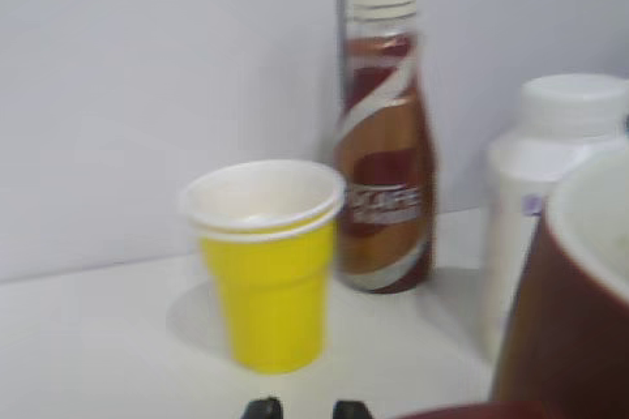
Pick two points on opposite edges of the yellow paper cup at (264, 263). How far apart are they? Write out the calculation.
Physical size: about 10.2 cm
Edges: (264, 162), (264, 372)
Size in pixels = 372 - 162 = 210 px
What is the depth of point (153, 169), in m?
0.39
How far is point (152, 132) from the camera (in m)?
0.38
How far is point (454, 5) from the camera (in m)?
0.38
